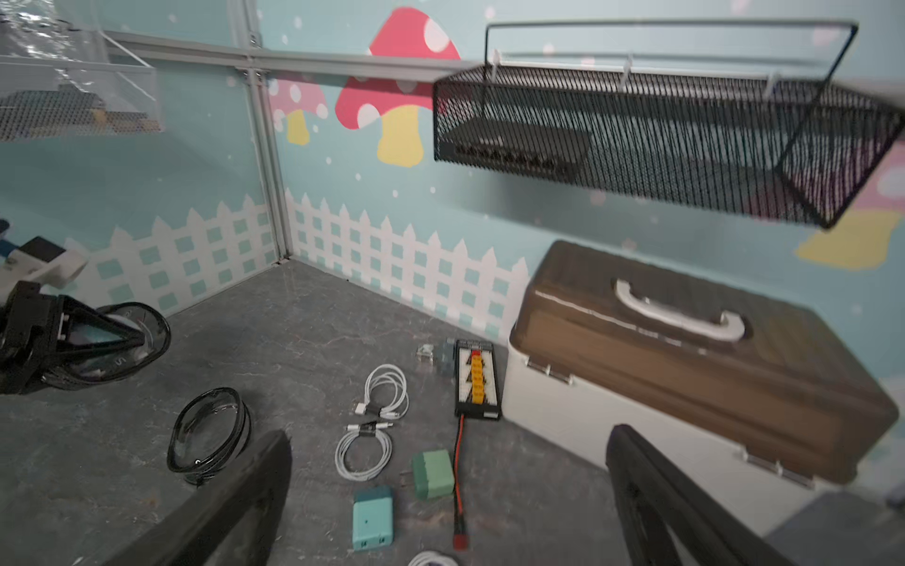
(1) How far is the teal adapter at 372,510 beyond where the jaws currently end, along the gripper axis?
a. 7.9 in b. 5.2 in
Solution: b.
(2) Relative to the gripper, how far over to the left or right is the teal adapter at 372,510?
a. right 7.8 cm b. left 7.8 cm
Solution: b.
